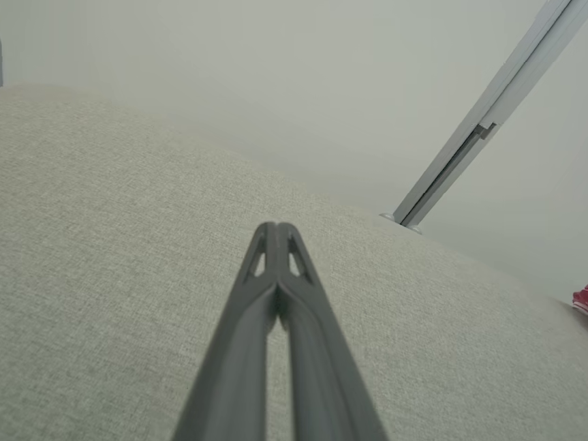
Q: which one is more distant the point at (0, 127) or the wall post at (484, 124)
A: The wall post at (484, 124).
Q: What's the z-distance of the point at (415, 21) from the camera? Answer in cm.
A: 57.3cm.
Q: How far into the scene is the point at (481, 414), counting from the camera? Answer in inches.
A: 9.7in.
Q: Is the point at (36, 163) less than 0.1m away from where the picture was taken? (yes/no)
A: No.
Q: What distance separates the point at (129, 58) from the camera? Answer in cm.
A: 67.7cm.
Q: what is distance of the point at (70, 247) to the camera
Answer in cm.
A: 21.8cm.
